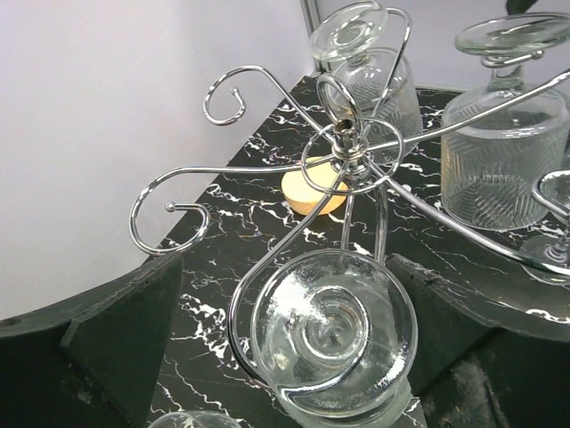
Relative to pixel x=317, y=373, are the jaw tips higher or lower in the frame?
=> higher
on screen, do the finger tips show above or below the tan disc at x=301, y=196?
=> below
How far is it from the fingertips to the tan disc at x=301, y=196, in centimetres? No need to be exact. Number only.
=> 42
